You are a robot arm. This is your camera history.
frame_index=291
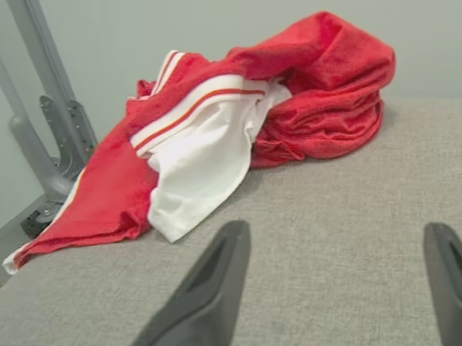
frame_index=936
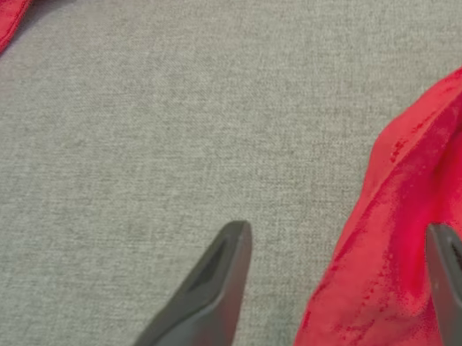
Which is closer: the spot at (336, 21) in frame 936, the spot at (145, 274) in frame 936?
The spot at (145, 274) in frame 936.
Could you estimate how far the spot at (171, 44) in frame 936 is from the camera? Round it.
22 cm.
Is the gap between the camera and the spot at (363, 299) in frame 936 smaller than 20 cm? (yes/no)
Yes.
